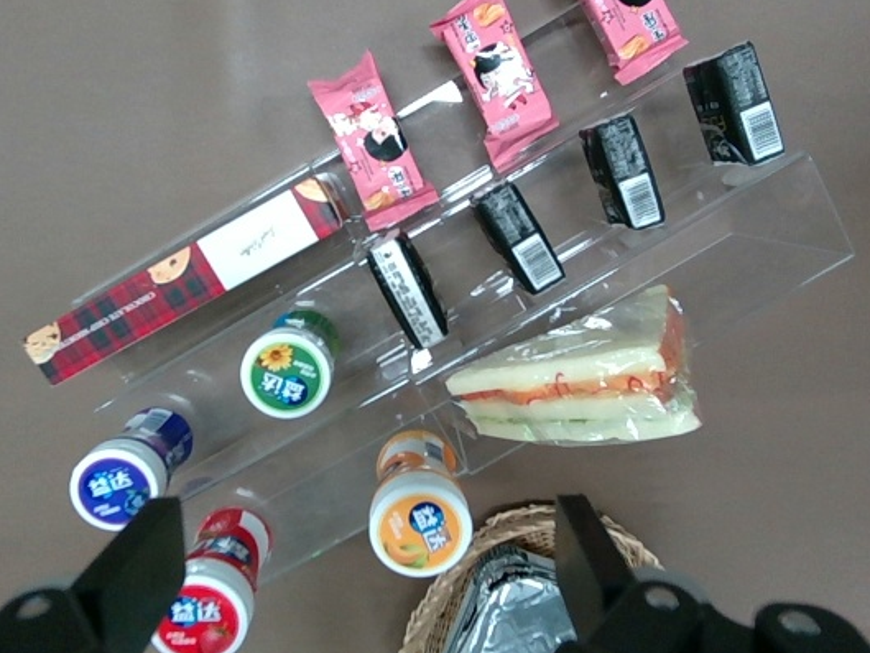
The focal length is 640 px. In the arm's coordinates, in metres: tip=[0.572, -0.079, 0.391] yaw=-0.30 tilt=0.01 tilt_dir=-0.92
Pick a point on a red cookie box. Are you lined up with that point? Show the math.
Red cookie box: at (178, 283)
Where the gripper would land: (400, 314)
Offset right in the picture: about -0.152 m
Offset up in the picture: about 0.019 m
Picture right, in the arm's axes = (cos(yaw), sin(yaw)) = (cos(-0.30), sin(-0.30)) = (0.955, -0.296)
Picture up, in the arm's axes = (-sin(yaw), cos(yaw)) = (0.296, 0.955)
Move = offset right * picture right + offset up * picture up = -0.152 * (0.955, -0.296) + 0.019 * (0.296, 0.955) = (-0.140, 0.063) m
Goal = tip + move = (0.572, -0.079) + (-0.140, 0.063) = (0.432, -0.016) m
Distance to move = sqrt((-0.140)^2 + 0.063^2) = 0.154 m
Lined up (within 0.02 m)? 0.154 >= 0.02, so no
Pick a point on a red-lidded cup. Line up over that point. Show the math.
Red-lidded cup: at (206, 612)
Where the gripper would land: (400, 314)
Offset right in the picture: about -0.105 m
Offset up in the picture: about -0.144 m
Picture right, in the arm's axes = (cos(yaw), sin(yaw)) = (cos(-0.30), sin(-0.30)) = (0.955, -0.296)
Picture up, in the arm's axes = (-sin(yaw), cos(yaw)) = (0.296, 0.955)
Move = offset right * picture right + offset up * picture up = -0.105 * (0.955, -0.296) + (-0.144) * (0.296, 0.955) = (-0.143, -0.106) m
Goal = tip + move = (0.572, -0.079) + (-0.143, -0.106) = (0.429, -0.185) m
Distance to move = sqrt((-0.143)^2 + (-0.106)^2) = 0.178 m
Lined up before moving (within 0.02 m)? 0.178 >= 0.02, so no
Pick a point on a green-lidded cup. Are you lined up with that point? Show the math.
Green-lidded cup: at (285, 370)
Where the gripper would land: (400, 314)
Offset right in the picture: about -0.069 m
Offset up in the picture: about -0.029 m
Picture right, in the arm's axes = (cos(yaw), sin(yaw)) = (cos(-0.30), sin(-0.30)) = (0.955, -0.296)
Picture up, in the arm's axes = (-sin(yaw), cos(yaw)) = (0.296, 0.955)
Move = offset right * picture right + offset up * picture up = -0.069 * (0.955, -0.296) + (-0.029) * (0.296, 0.955) = (-0.074, -0.007) m
Goal = tip + move = (0.572, -0.079) + (-0.074, -0.007) = (0.498, -0.086) m
Distance to move = sqrt((-0.074)^2 + (-0.007)^2) = 0.074 m
Lined up (within 0.02 m)? 0.074 >= 0.02, so no
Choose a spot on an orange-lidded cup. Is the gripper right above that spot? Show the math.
Orange-lidded cup: at (420, 514)
Where the gripper would land: (400, 314)
Offset right in the picture: about 0.011 m
Offset up in the picture: about -0.092 m
Picture right, in the arm's axes = (cos(yaw), sin(yaw)) = (cos(-0.30), sin(-0.30)) = (0.955, -0.296)
Picture up, in the arm's axes = (-sin(yaw), cos(yaw)) = (0.296, 0.955)
Move = offset right * picture right + offset up * picture up = 0.011 * (0.955, -0.296) + (-0.092) * (0.296, 0.955) = (-0.017, -0.091) m
Goal = tip + move = (0.572, -0.079) + (-0.017, -0.091) = (0.555, -0.170) m
Distance to move = sqrt((-0.017)^2 + (-0.091)^2) = 0.093 m
Lined up (within 0.02 m)? 0.093 >= 0.02, so no
